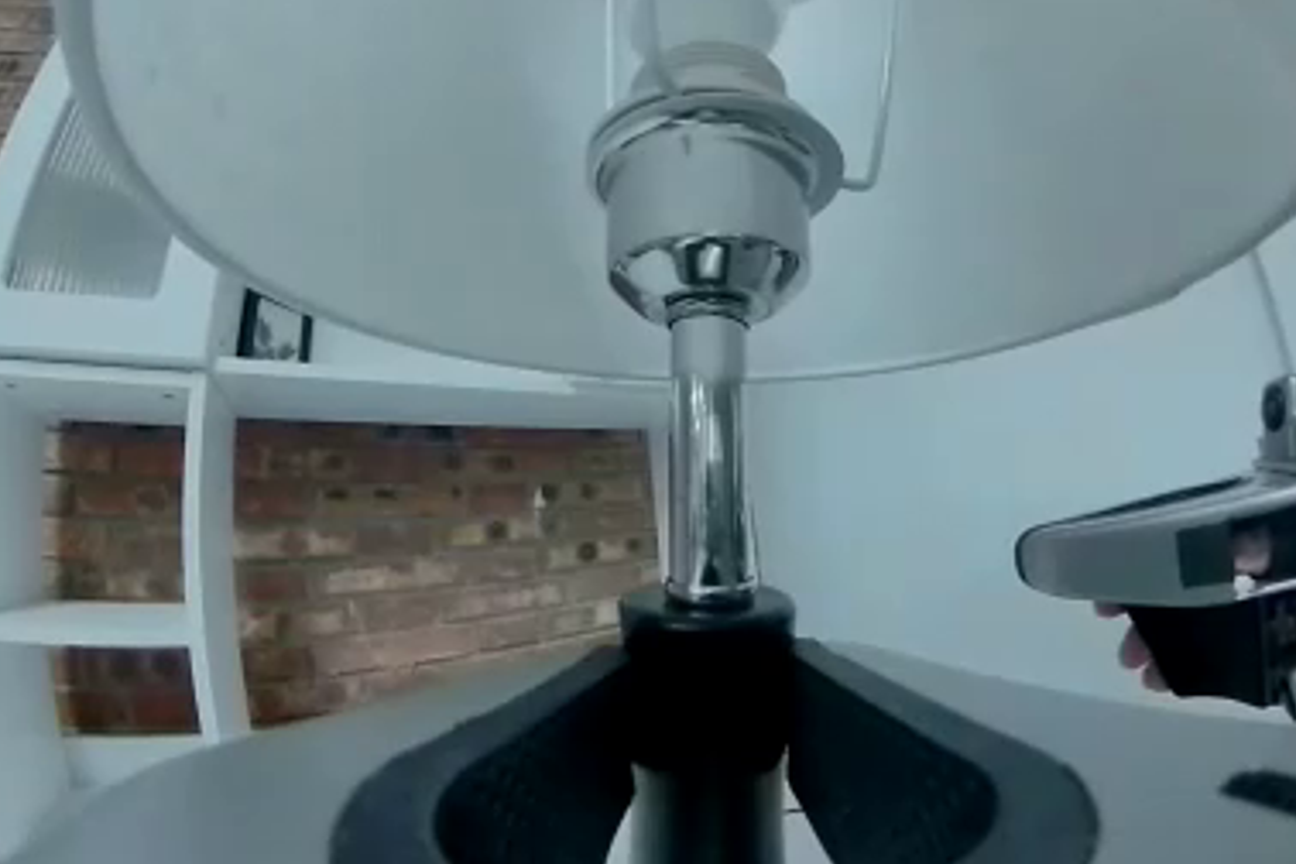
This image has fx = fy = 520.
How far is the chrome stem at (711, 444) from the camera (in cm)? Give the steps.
Actual span ≈ 5.9 cm
Edges: (711, 310), (711, 605)
Span in the image = 605 - 310 = 295 px
Depth = focal length · actual span / span in the image = 520 · 5.9 / 295 = 10.4 cm
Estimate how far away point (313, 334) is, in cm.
65.6
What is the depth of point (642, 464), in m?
1.033
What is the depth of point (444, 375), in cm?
55.0
